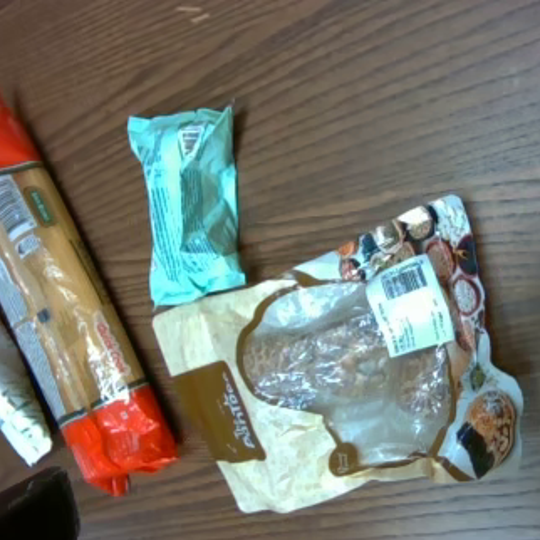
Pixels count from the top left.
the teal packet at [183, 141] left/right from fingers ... 0.094 m left.
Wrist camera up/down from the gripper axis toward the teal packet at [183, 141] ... Up.
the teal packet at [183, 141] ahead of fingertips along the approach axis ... 0.265 m.
